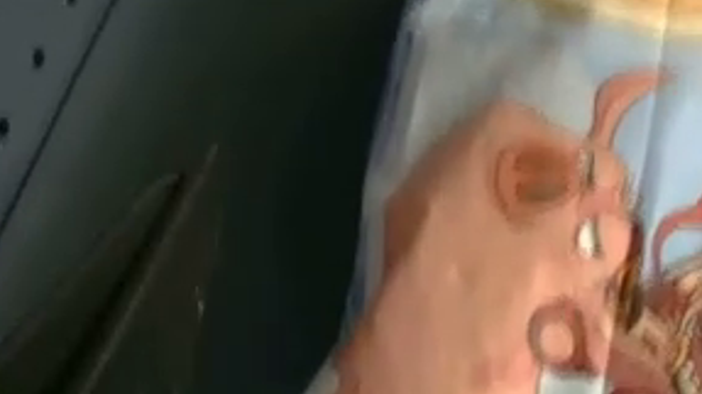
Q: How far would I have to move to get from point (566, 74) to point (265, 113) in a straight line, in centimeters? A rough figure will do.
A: 16 cm
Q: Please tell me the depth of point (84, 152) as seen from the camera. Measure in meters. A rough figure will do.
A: 0.26 m
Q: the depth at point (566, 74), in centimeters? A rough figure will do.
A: 10 cm
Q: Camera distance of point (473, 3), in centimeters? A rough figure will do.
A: 11 cm
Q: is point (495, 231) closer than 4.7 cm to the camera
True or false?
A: false
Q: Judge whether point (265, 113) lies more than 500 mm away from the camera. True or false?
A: false
